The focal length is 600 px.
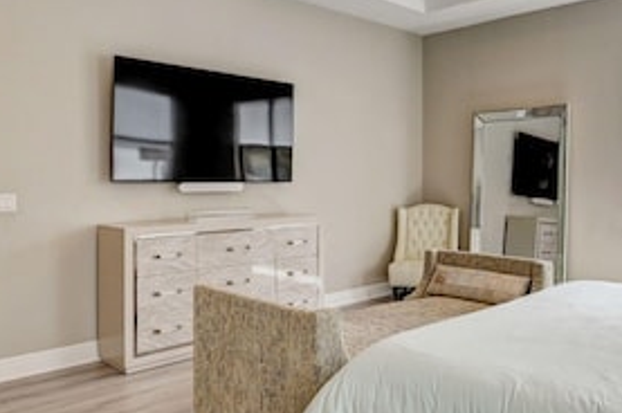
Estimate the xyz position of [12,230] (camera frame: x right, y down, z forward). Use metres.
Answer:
(-1.84, 0.14, 4.17)

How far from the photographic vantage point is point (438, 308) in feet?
11.2

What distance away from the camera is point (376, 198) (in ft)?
20.3

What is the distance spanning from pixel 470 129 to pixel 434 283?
2720mm

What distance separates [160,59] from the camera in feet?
15.5

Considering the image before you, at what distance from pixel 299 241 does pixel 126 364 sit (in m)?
1.60

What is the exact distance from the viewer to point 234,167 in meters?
5.07

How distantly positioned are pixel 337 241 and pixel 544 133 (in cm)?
224

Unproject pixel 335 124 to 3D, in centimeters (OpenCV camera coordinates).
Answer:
(28, -80, 582)

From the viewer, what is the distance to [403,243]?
20.3ft

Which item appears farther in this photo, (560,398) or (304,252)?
(304,252)

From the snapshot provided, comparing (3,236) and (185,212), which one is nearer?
(3,236)

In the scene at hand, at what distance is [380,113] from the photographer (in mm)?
6170

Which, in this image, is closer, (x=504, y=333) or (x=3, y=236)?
(x=504, y=333)

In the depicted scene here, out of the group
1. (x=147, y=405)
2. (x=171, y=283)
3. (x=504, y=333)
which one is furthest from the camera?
(x=171, y=283)

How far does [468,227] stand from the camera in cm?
605

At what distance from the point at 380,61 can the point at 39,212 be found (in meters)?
3.47

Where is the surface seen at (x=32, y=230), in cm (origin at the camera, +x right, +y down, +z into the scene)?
(-175, 14, 424)

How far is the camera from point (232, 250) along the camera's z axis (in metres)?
4.66

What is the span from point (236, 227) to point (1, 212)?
58.4 inches

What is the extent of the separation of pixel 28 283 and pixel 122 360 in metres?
0.78

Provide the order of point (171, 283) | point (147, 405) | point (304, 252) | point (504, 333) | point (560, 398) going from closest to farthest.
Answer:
point (560, 398)
point (504, 333)
point (147, 405)
point (171, 283)
point (304, 252)

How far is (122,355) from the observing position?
165 inches
